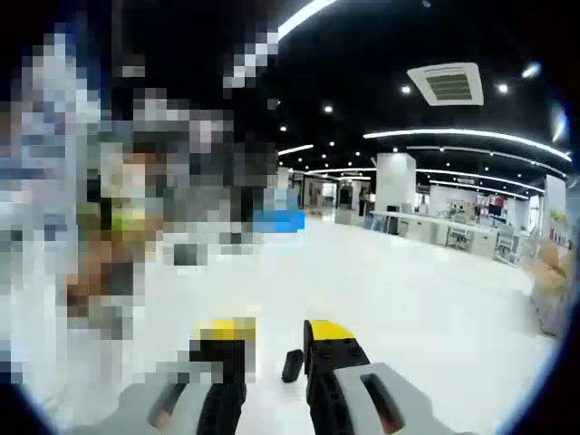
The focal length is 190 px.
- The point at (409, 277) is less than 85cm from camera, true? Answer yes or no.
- Yes.
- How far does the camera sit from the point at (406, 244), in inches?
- 33.1in.
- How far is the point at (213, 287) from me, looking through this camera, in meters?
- 0.377m.
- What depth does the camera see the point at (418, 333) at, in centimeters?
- 21.5cm.
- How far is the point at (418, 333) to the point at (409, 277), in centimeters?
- 26.4cm.
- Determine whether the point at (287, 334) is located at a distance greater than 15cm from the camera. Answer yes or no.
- Yes.
